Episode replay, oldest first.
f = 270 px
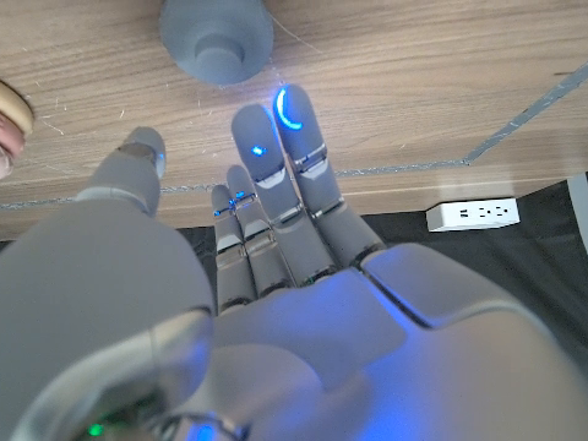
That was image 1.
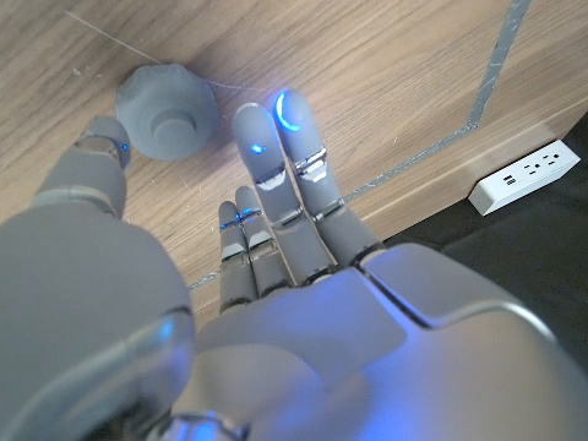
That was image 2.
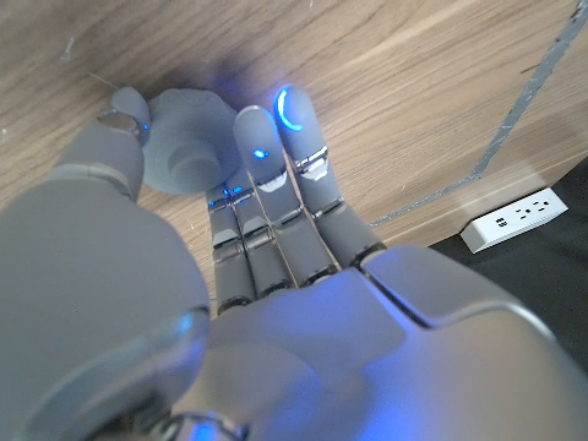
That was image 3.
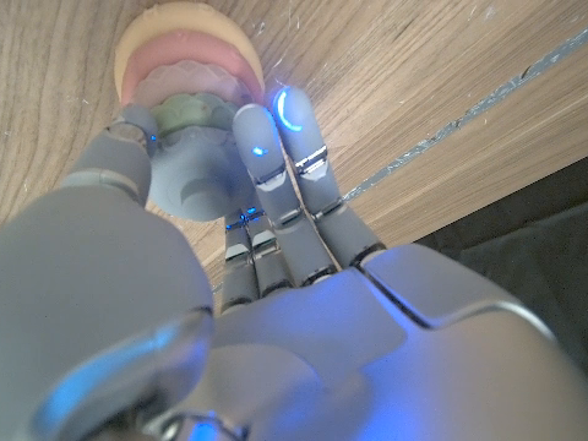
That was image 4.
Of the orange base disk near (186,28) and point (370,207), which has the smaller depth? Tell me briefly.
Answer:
The closer one is the orange base disk near (186,28).
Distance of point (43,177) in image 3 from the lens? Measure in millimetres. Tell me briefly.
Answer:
It's 133mm away.
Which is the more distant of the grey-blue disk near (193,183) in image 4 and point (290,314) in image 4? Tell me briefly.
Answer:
I'd go with the grey-blue disk near (193,183) in image 4.
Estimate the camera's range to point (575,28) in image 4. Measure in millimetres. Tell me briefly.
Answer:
Somewhere near 235mm.
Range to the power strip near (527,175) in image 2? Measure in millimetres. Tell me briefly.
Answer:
The camera is 504mm from the power strip near (527,175) in image 2.
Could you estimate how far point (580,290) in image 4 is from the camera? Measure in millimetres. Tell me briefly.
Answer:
Approximately 397mm.
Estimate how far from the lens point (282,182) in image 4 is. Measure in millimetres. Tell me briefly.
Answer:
The depth is 112mm.
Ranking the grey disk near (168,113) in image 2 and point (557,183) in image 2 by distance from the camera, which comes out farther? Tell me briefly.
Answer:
Point (557,183) in image 2 is the farther one.
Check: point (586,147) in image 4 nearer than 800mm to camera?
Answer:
yes
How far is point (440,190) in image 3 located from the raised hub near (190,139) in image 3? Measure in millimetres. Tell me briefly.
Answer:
Around 324mm, point to point.
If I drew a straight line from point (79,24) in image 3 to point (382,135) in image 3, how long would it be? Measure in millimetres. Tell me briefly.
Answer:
Looks like 190mm.
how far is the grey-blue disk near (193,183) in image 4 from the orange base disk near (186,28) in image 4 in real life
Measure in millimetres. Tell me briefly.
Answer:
Straight line: 75mm.
